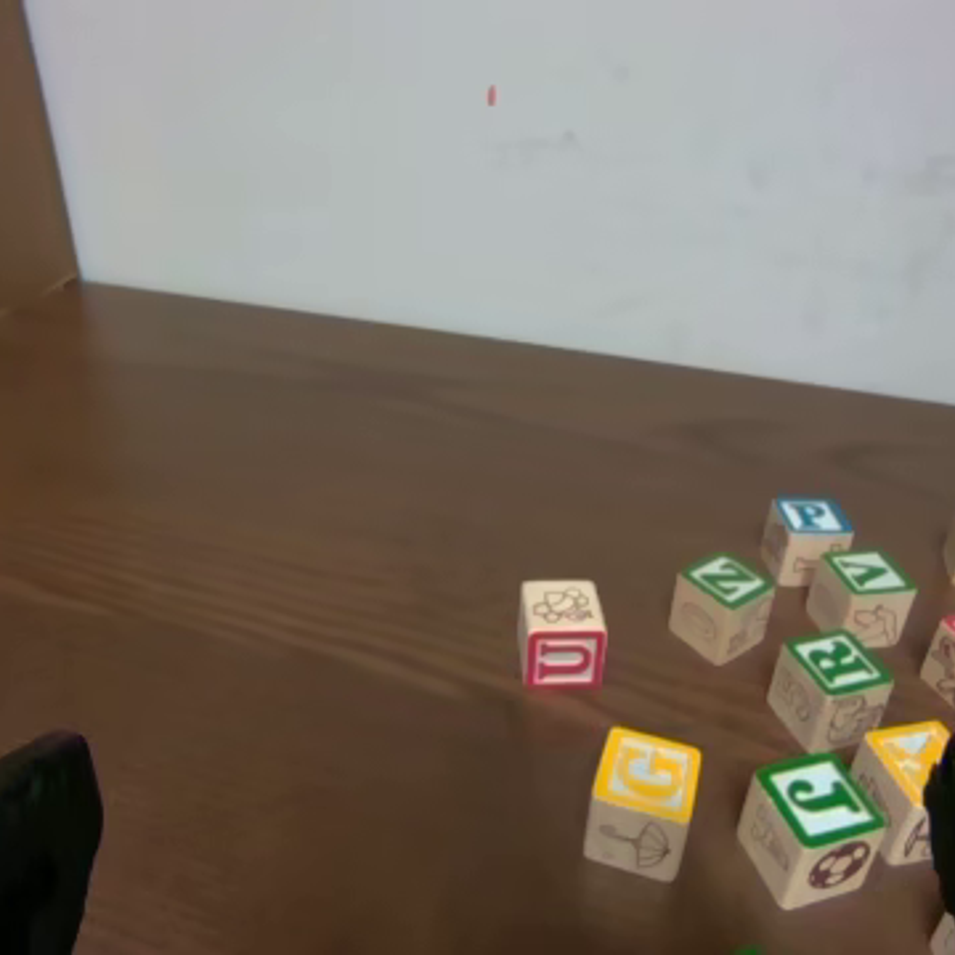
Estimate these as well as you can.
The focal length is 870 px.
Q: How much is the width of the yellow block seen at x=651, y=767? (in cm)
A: Around 3.0 centimetres across.
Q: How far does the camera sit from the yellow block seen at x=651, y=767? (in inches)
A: Its depth is about 10.5 inches.
